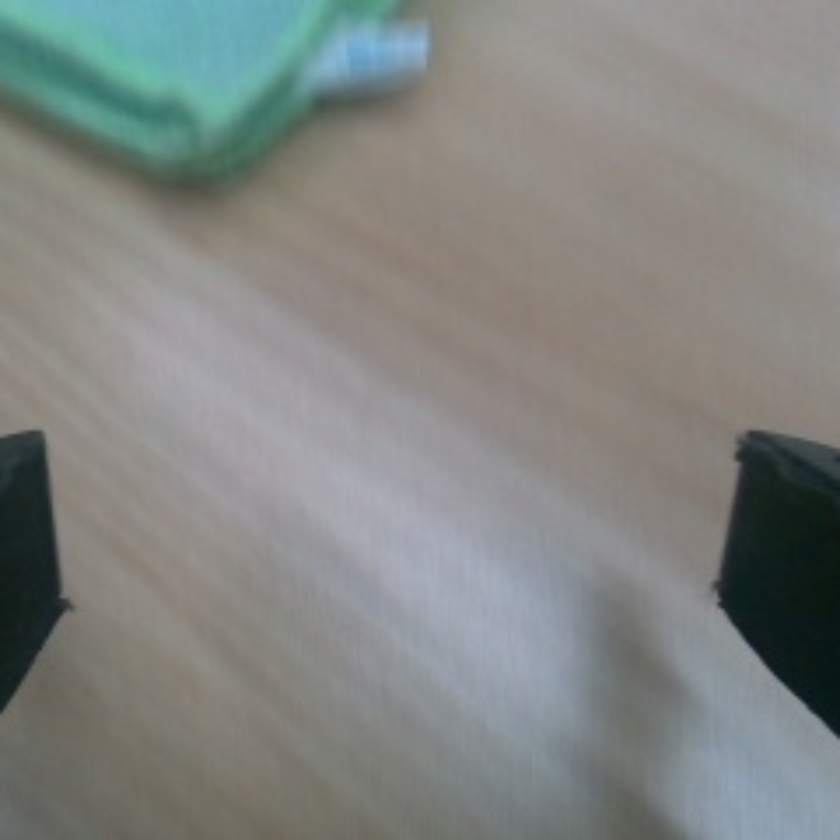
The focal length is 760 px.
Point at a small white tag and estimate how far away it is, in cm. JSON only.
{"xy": [369, 61], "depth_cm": 17.2}
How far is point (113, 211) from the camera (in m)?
0.16
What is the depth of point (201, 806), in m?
0.11
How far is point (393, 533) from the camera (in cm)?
12.6
